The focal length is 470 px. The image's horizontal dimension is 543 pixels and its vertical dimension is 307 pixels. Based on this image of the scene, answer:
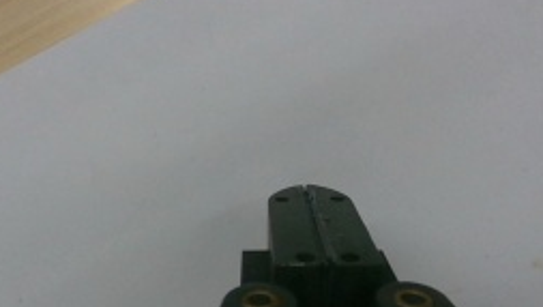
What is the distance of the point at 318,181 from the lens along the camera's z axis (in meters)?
0.133

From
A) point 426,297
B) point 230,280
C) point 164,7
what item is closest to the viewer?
point 426,297

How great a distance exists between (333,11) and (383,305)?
0.416 ft

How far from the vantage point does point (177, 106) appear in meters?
0.161

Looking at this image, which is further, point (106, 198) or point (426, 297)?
point (106, 198)

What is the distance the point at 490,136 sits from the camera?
132 mm

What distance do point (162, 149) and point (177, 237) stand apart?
0.108 ft

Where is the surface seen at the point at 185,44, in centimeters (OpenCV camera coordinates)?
(-3.2, -4.0, 17.7)

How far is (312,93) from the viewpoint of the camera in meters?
0.153

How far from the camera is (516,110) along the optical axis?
135mm

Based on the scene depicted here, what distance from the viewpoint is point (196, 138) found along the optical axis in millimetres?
152

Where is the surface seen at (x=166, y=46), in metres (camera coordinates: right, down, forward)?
(-0.040, -0.040, 0.179)

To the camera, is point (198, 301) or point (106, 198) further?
point (106, 198)

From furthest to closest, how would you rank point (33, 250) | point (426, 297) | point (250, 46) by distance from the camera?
point (250, 46), point (33, 250), point (426, 297)

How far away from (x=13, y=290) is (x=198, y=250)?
0.057 m

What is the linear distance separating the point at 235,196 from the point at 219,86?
44mm

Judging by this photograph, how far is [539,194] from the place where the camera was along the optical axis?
0.120 meters

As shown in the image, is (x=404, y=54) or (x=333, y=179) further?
(x=404, y=54)

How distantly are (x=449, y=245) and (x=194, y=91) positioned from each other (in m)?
0.097

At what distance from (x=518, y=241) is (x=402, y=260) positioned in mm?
29

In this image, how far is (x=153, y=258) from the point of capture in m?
0.131

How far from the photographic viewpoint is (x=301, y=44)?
166mm

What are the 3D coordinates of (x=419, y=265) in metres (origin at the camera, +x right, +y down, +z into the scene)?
(0.037, 0.028, 0.116)
